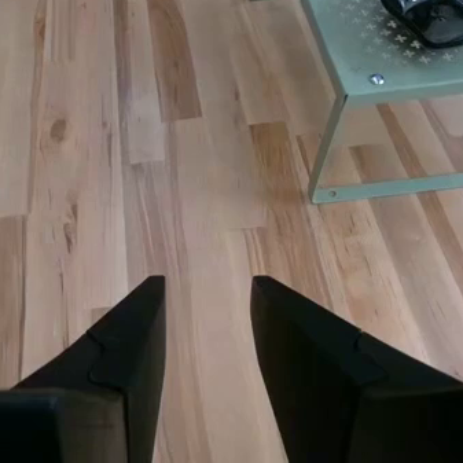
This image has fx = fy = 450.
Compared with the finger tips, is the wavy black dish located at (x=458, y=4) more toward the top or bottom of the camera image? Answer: top
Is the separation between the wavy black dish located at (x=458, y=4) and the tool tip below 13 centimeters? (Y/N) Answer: N
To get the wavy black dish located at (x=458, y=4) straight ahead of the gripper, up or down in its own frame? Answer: up
